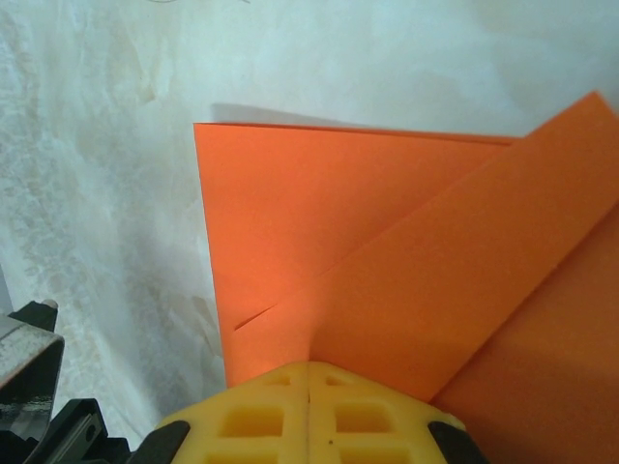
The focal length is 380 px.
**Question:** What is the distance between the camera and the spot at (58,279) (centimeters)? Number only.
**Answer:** 26.6

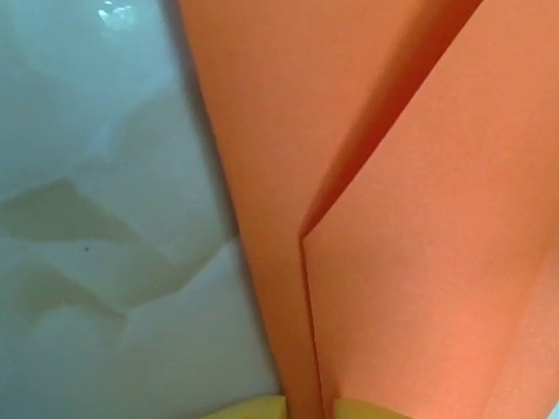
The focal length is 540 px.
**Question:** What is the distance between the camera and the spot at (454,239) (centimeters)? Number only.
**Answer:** 9.7

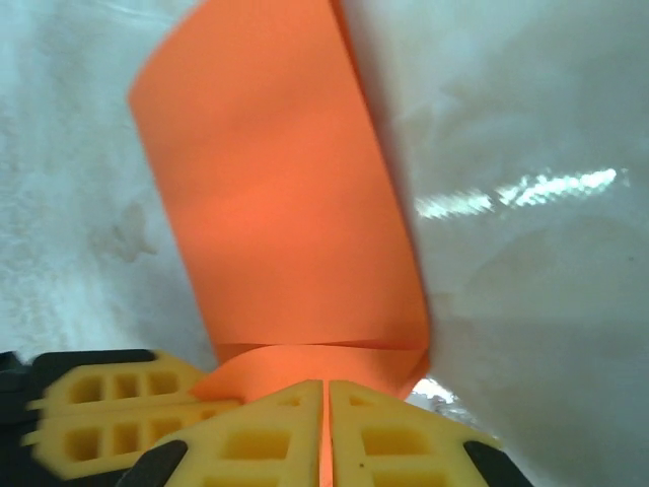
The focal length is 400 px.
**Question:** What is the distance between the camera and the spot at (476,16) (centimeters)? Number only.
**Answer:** 7.6

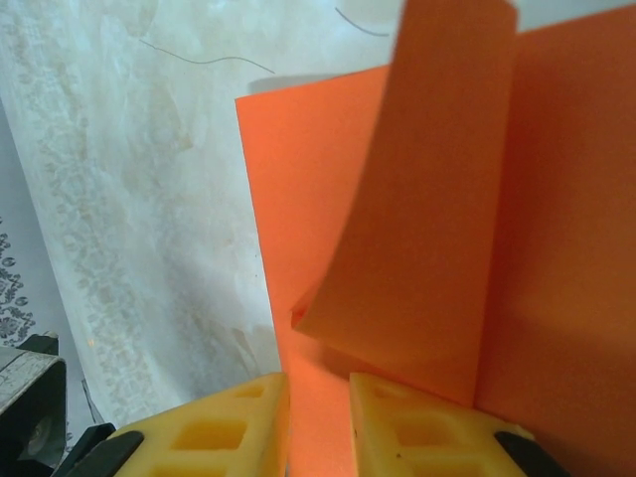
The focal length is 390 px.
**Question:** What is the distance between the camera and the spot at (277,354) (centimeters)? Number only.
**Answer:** 12.1

